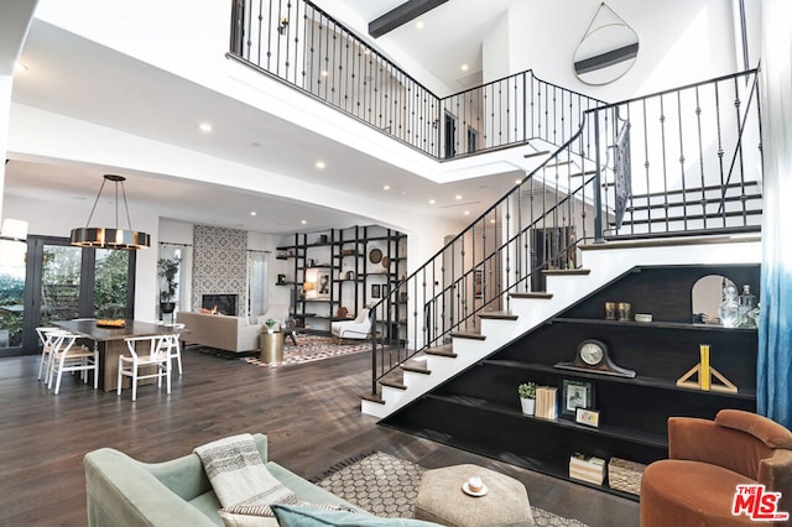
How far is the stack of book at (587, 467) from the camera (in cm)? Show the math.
Opposite edges: (568, 465), (605, 473)
Actual size ≈ 28.3 cm
Apparent size = sqrt((605 - 568)^2 + (473 - 465)^2) = 38 px
Focal length ≈ 370 px
Depth = focal length * actual size / apparent size = 370 * 28.3 / 38 = 275.6 cm
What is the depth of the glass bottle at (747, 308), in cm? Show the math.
Opposite edges: (747, 284), (747, 326)
Actual size ≈ 27.4 cm
Apparent size = 326 - 284 = 42 px
Depth = focal length * actual size / apparent size = 370 * 27.4 / 42 = 241.4 cm
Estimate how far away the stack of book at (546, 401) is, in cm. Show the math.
Opposite edges: (545, 386), (545, 419)
Actual size ≈ 27.4 cm
Apparent size = 419 - 386 = 33 px
Depth = focal length * actual size / apparent size = 370 * 27.4 / 33 = 307.2 cm
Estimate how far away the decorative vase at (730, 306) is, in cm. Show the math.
Opposite edges: (729, 280), (729, 327)
Actual size ≈ 30.7 cm
Apparent size = 327 - 280 = 47 px
Depth = focal length * actual size / apparent size = 370 * 30.7 / 47 = 241.7 cm
